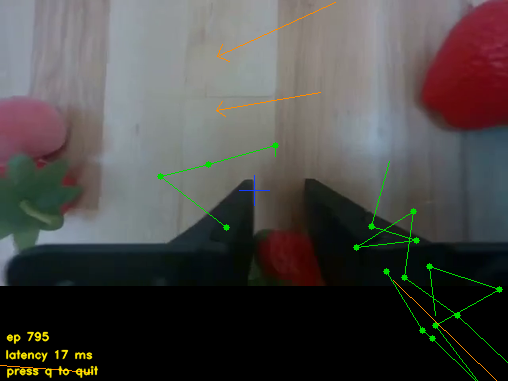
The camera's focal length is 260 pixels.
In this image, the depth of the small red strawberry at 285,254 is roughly 8.4 cm.
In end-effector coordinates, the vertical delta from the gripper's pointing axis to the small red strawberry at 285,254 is 0.7 cm down.
